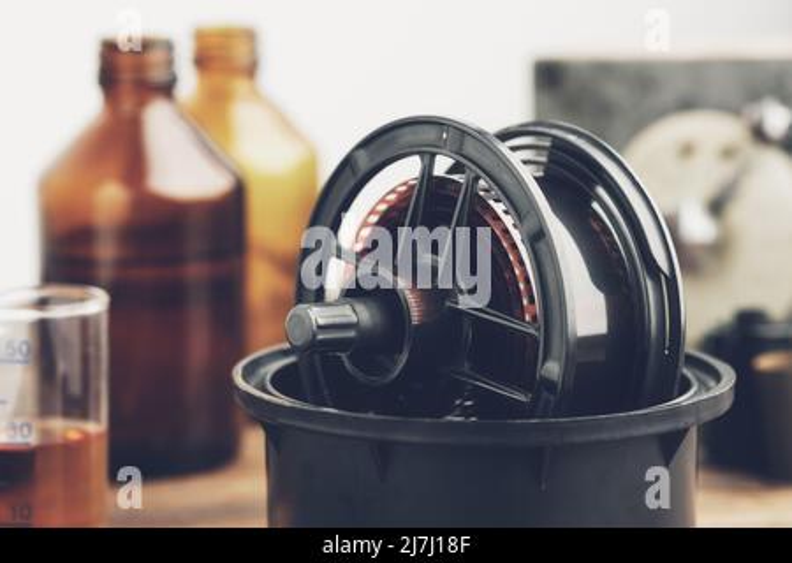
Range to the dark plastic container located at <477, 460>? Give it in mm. 558 millimeters
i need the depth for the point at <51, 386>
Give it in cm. 69.2 centimeters
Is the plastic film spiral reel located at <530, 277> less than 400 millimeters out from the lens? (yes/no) no
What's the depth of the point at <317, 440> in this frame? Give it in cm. 57.9 centimeters
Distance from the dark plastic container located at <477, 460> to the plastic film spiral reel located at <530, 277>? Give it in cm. 5.2 centimeters
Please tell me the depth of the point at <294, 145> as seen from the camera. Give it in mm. 859 millimeters
